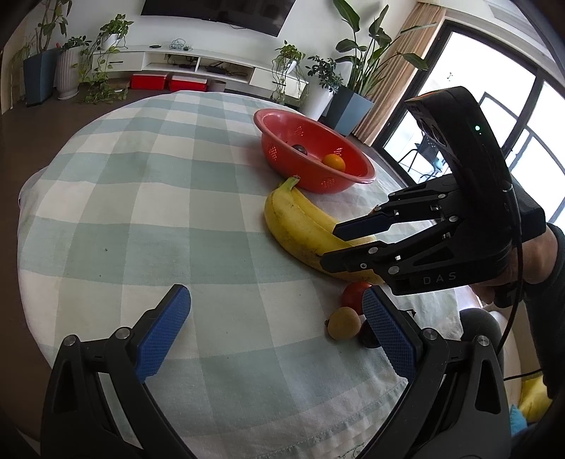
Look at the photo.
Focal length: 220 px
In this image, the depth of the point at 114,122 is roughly 9.5 inches.
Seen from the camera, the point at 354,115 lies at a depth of 81.1 inches.
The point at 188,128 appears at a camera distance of 11.6 inches.
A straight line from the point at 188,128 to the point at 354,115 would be 90.0 inches long.
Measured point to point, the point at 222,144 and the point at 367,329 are 11.6 inches apart.
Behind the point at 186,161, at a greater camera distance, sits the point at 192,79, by 51.7 inches.
